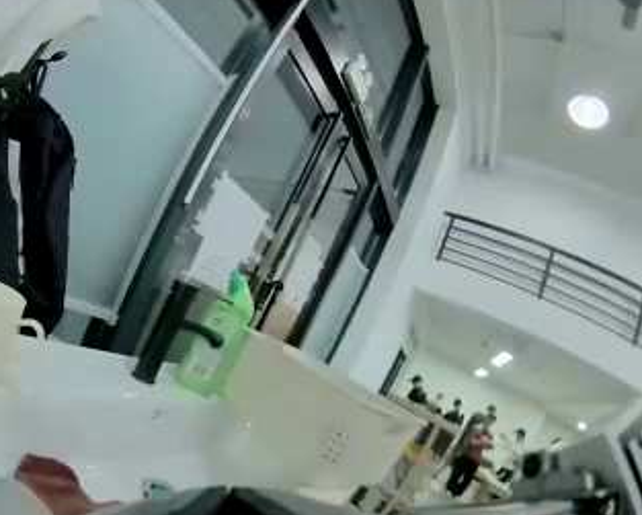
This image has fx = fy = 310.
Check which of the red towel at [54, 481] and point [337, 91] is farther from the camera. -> Point [337, 91]
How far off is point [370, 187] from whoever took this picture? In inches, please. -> 116.9 inches
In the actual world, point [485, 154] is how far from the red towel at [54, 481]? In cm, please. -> 578.2 centimetres
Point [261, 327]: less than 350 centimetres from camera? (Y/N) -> Y
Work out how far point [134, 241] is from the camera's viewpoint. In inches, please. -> 46.5 inches
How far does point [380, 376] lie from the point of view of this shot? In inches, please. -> 172.0 inches
